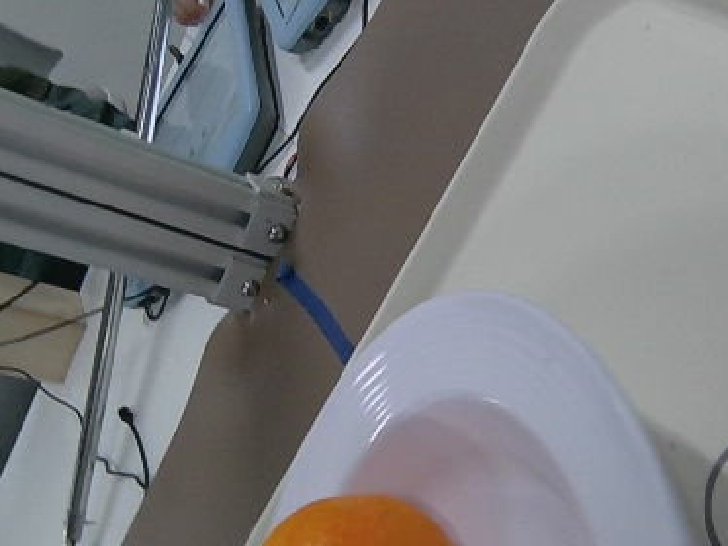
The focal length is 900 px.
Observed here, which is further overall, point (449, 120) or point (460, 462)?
point (449, 120)

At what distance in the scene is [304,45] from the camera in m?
0.63

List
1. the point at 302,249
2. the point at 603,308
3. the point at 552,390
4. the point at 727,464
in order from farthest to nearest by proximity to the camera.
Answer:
the point at 302,249 > the point at 603,308 > the point at 727,464 > the point at 552,390

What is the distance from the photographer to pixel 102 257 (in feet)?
1.47

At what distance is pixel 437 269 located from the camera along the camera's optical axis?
33.4 centimetres

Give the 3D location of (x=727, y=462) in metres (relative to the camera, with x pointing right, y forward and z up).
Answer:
(0.092, 0.221, -0.048)

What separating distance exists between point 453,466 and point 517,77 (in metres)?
0.16

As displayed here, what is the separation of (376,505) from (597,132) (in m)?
0.14

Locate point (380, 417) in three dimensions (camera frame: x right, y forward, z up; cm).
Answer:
(0.5, 25.4, -4.1)

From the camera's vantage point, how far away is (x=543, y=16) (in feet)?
1.07

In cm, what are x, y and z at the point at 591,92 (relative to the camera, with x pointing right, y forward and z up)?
(7.7, 30.8, 6.1)

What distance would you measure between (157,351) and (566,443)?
1.945 ft

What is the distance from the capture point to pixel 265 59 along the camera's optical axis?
0.71 metres

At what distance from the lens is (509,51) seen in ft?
1.16

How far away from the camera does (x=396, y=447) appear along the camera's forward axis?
0.820 feet

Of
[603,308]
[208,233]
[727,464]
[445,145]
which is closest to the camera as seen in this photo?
[727,464]

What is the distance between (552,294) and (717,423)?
0.07m

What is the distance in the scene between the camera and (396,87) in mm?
408

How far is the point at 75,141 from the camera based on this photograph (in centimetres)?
42.1

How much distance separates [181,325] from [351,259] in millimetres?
339

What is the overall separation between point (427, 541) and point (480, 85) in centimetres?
19.4

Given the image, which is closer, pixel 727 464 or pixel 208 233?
pixel 727 464

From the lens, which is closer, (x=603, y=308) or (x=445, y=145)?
(x=603, y=308)
